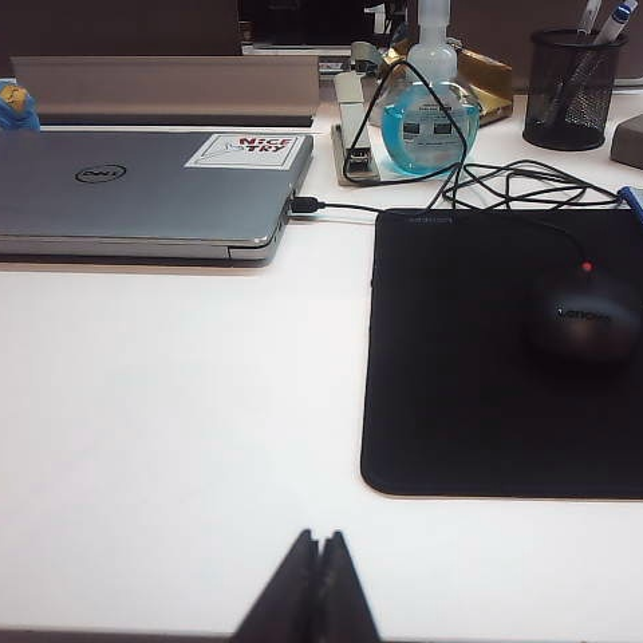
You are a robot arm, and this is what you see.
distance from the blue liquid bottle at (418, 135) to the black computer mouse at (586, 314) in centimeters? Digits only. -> 28.3
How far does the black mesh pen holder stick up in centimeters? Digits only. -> 9.6
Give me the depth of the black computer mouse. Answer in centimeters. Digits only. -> 32.3
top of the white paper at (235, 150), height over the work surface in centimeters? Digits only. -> 2.2
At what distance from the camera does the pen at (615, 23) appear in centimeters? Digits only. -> 56.7
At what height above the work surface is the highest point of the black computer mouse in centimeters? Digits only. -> 3.3
